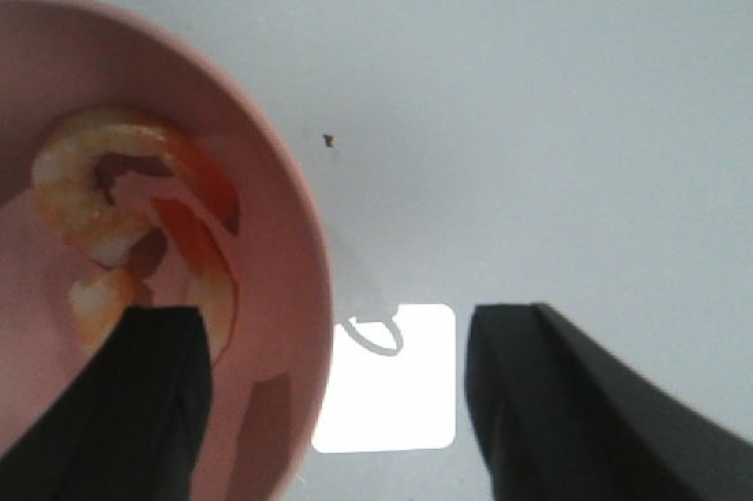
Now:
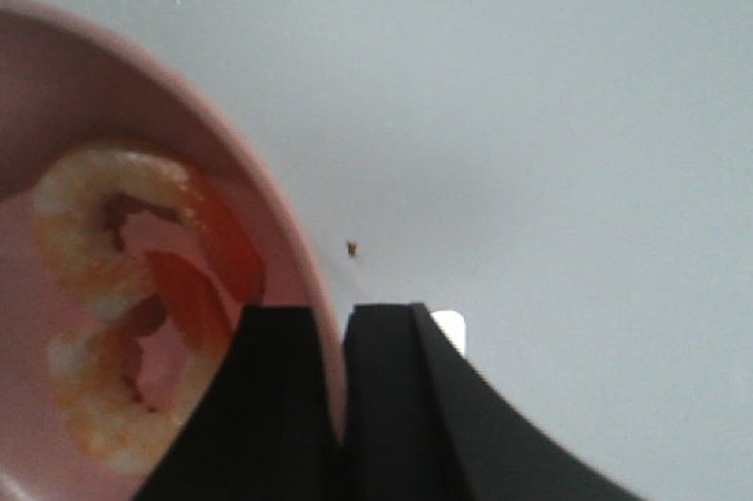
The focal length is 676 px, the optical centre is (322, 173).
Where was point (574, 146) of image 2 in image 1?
[521, 51]
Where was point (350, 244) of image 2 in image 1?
[326, 136]
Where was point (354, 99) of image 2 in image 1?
[329, 9]
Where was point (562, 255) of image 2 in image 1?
[511, 146]
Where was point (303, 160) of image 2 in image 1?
[285, 62]
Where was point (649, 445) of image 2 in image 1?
[589, 312]
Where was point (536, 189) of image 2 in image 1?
[488, 88]
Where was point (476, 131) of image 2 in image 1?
[436, 37]
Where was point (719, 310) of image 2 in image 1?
[649, 194]
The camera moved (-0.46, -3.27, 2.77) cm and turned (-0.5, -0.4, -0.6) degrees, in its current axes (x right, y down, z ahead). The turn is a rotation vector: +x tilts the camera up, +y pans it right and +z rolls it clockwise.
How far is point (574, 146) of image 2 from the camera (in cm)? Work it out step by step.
Match in image 1: (521, 51)
Lens distortion: small
With the camera's turn undone = (521, 51) rotated by (0.5, 0.4, 0.6) degrees = (528, 47)
Shift in y = 47 - 146 = -99 px
Pixels from centre = 47 - 173 = -126 px
Depth = (focal length × move down - pixels from centre × move ahead) / shift = (676 × (-3.27) - (-126) × 2.77) / (-99) = (-2210.52 - (-349.02)) / (-99) = -1861.5 / (-99) = 18.8 cm
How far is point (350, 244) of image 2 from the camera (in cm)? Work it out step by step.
Match in image 1: (326, 136)
Lens distortion: small
With the camera's turn undone = (326, 136) rotated by (0.5, 0.4, 0.6) degrees = (331, 130)
Shift in y = 130 - 244 = -114 px
Pixels from centre = 130 - 173 = -43 px
Depth = (focal length × move down - pixels from centre × move ahead) / shift = (676 × (-3.27) - (-43) × 2.77) / (-114) = (-2210.52 - (-119.11)) / (-114) = -2091.41 / (-114) = 18.3 cm
